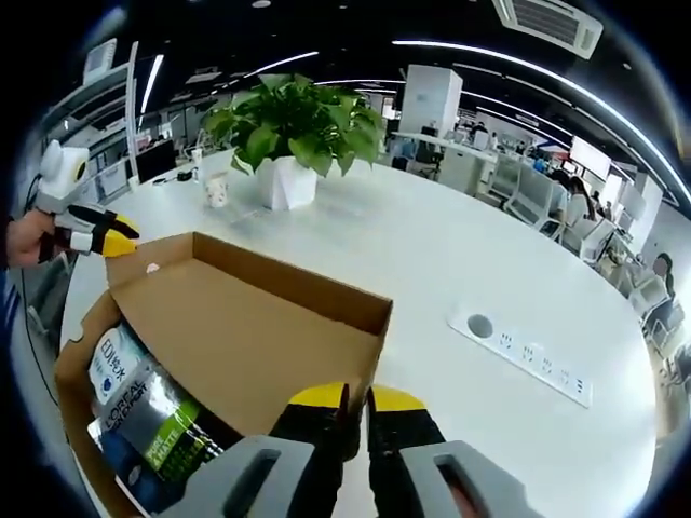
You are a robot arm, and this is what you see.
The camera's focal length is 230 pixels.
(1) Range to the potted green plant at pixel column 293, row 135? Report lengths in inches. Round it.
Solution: about 13 inches
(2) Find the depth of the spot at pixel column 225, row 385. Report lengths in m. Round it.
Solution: about 0.12 meters
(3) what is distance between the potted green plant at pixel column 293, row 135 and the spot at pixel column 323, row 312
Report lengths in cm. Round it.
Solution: about 33 centimeters
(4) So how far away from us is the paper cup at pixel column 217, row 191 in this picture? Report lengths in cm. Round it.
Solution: about 45 centimeters
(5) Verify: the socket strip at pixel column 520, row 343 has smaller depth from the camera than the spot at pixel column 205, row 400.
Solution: no
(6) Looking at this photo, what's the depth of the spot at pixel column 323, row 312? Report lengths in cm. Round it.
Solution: about 22 centimeters
